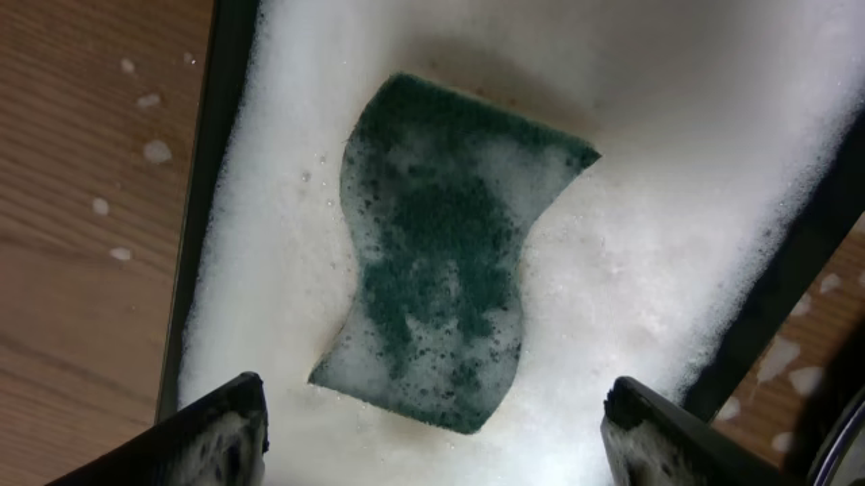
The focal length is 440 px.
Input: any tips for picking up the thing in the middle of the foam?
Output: grip the sponge gently across its narrow waist, since it's soft and probably slippery with suds.
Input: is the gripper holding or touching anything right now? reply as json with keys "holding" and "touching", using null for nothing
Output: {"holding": null, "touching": null}
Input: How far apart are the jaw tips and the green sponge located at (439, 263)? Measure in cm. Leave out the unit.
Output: 6.5
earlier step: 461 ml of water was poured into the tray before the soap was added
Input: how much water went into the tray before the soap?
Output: 461 ml of water was poured in before the soap.
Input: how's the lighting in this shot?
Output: uneven, with bright areas and soft shadows
